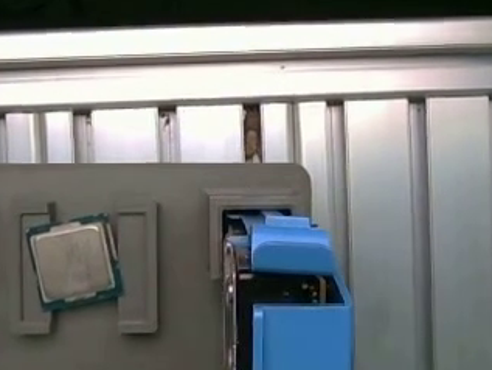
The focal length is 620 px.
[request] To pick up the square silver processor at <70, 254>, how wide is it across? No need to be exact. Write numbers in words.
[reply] Three centimetres.
